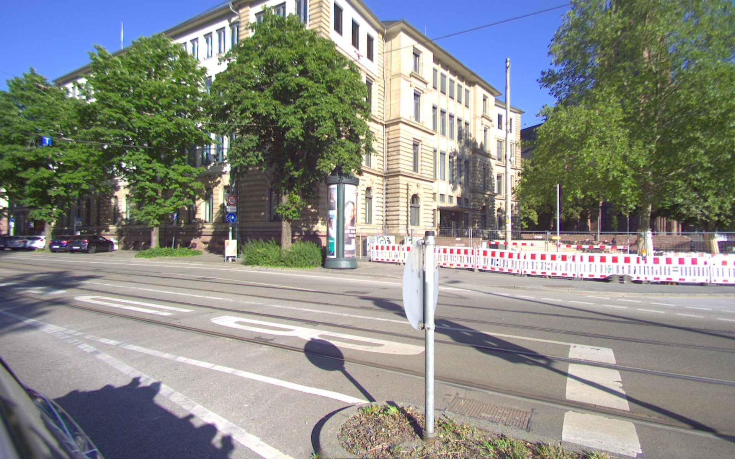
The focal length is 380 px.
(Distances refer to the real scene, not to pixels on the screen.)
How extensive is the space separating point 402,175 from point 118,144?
20.5 m

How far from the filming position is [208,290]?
10717mm

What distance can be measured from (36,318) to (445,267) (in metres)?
17.8

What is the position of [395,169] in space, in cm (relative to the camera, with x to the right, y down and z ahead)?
(291, -489, 3275)

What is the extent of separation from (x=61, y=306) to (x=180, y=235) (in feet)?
88.1

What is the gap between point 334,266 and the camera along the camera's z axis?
59.3 ft

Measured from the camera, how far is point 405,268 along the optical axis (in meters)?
19.8

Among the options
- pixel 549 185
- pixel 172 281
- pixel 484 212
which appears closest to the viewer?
pixel 172 281

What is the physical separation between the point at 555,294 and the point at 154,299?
10682 mm

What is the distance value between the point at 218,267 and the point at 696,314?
756 inches

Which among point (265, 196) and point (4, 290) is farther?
point (265, 196)

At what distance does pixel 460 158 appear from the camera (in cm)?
4223

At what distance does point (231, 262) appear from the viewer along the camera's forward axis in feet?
73.4

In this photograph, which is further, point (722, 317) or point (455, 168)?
point (455, 168)

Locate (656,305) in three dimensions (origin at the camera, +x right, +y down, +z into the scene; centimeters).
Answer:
(707, 179, 916)

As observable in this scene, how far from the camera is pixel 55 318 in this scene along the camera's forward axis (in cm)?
695

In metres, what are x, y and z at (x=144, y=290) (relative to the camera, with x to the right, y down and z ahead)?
(-5.94, 1.67, 10.45)

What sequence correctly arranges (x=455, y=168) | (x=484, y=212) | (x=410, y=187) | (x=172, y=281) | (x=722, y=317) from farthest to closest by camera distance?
(x=484, y=212) → (x=455, y=168) → (x=410, y=187) → (x=172, y=281) → (x=722, y=317)

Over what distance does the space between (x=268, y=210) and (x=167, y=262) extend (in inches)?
305

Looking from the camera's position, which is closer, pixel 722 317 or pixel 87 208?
pixel 722 317

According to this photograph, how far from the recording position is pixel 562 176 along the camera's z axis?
1025 inches

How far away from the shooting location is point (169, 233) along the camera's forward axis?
33986 mm

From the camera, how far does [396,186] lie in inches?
1288
